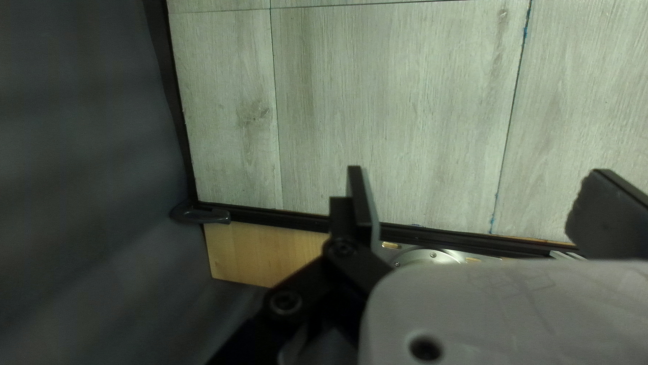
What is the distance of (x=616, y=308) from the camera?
71 mm

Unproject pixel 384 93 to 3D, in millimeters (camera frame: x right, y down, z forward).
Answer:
(82, -116, 475)

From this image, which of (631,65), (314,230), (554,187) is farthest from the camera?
(314,230)

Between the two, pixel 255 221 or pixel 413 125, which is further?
pixel 255 221

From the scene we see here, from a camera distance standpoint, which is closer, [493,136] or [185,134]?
[493,136]

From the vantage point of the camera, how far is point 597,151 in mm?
430

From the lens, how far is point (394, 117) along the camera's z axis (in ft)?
1.583

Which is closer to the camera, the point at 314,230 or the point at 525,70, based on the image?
the point at 525,70

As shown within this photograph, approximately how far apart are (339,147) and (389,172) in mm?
79

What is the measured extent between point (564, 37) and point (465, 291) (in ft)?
1.447

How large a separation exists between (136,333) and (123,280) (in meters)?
0.081

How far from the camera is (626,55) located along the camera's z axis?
38.9 centimetres

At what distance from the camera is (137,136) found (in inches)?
21.40

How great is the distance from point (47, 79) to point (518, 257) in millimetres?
630

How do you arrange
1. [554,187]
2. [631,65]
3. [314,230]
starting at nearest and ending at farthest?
1. [631,65]
2. [554,187]
3. [314,230]

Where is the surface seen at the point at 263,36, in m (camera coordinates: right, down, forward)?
(-0.079, -0.197, 0.493)

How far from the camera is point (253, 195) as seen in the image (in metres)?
0.590

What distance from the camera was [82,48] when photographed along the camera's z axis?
1.544 ft

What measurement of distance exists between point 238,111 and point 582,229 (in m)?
0.476

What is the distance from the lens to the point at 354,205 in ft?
0.389

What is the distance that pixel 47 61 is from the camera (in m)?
0.428

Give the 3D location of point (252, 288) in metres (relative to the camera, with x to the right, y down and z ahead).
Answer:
(-0.153, 0.234, 0.807)

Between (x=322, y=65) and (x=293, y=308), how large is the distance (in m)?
0.433
